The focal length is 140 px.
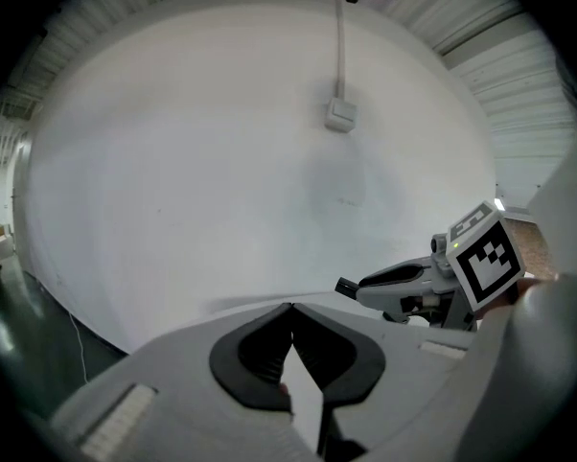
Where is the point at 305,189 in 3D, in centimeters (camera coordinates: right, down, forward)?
(4.9, -12.3, 41.3)

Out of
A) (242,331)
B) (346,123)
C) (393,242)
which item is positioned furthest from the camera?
(393,242)

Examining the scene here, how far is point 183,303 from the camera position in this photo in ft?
1.367

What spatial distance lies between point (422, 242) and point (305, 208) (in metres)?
0.579

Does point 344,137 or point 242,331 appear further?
point 344,137

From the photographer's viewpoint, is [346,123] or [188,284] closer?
[346,123]

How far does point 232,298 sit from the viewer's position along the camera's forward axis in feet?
1.421

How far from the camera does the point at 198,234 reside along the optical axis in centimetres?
39.3

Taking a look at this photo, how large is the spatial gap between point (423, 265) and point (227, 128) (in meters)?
0.536

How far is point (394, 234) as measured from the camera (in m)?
0.482

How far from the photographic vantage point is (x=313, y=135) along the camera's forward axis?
0.388 m

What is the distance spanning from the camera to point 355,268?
47.9cm

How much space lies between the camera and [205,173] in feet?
1.210

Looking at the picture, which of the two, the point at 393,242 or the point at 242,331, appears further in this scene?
the point at 393,242

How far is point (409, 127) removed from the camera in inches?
16.44

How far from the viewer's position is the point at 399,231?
19.05 inches

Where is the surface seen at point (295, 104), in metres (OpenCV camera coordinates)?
(0.021, -0.390, 0.364)

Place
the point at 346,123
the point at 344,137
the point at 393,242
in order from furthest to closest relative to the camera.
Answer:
the point at 393,242 → the point at 344,137 → the point at 346,123

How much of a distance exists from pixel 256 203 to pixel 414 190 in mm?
614

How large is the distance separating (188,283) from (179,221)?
0.204 meters

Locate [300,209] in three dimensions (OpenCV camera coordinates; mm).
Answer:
(35, -64, 420)

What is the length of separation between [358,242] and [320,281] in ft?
0.619
